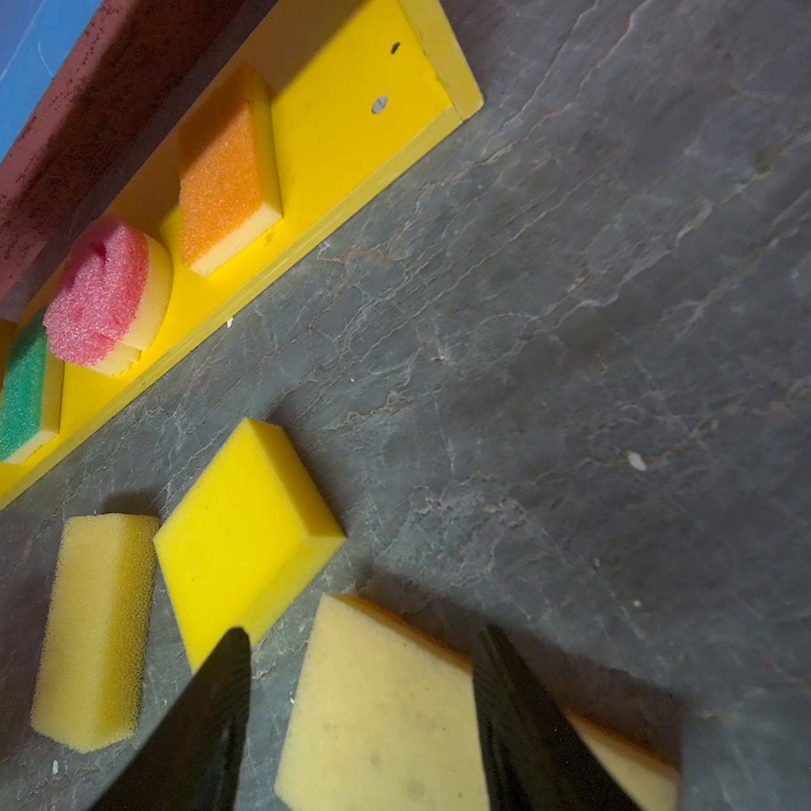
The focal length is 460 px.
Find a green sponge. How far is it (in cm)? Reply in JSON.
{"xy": [26, 392], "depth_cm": 37.6}
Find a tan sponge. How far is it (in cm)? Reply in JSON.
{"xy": [381, 717], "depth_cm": 15.1}
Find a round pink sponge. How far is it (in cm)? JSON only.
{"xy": [99, 295], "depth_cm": 29.6}
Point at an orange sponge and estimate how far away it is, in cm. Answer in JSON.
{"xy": [226, 176], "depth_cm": 27.3}
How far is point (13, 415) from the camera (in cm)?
38.1
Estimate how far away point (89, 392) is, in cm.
35.4
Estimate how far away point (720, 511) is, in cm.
13.0
